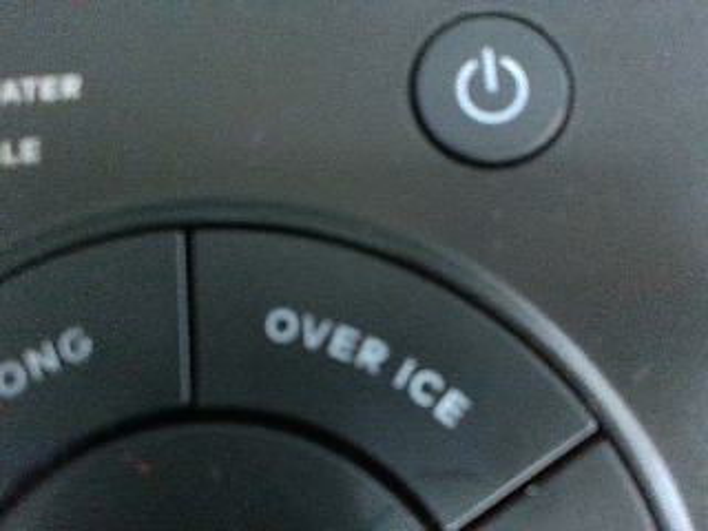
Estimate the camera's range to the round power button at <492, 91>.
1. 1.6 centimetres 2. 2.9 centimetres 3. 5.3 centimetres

3. 5.3 centimetres

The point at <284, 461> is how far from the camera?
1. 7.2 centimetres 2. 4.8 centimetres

2. 4.8 centimetres

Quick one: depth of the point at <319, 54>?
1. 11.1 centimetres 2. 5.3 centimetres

2. 5.3 centimetres

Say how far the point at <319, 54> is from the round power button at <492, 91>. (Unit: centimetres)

1.4 centimetres

